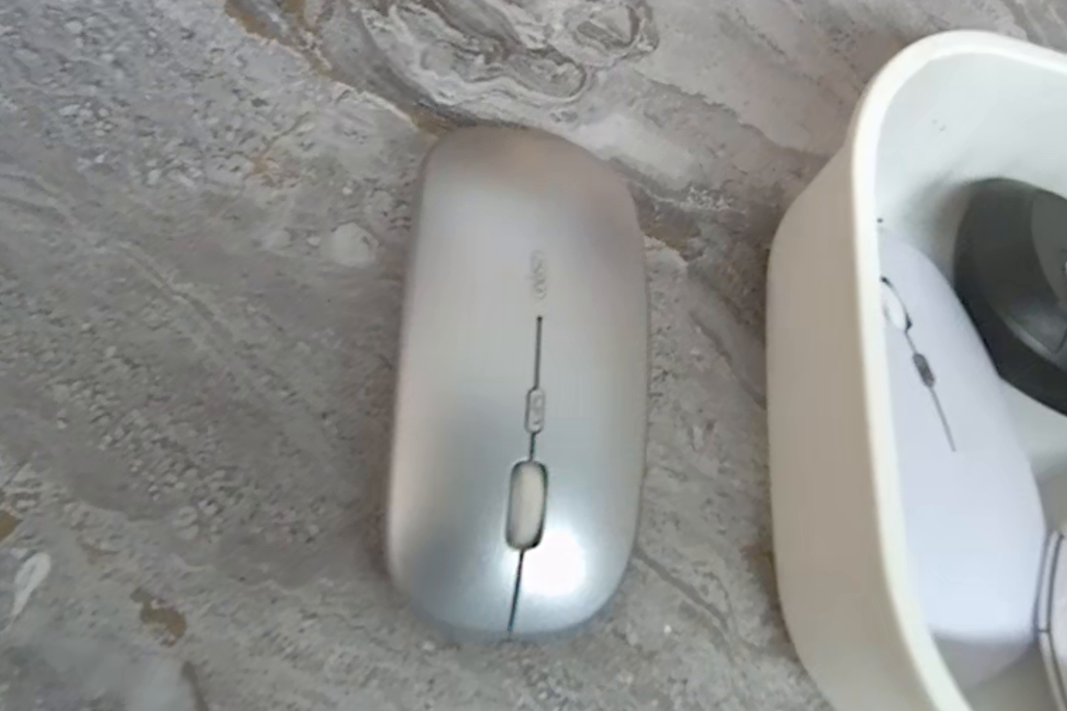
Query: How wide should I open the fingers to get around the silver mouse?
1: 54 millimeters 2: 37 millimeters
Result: 1
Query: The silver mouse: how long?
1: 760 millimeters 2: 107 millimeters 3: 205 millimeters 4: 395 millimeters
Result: 2
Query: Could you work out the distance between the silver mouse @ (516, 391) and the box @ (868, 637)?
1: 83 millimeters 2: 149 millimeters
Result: 1
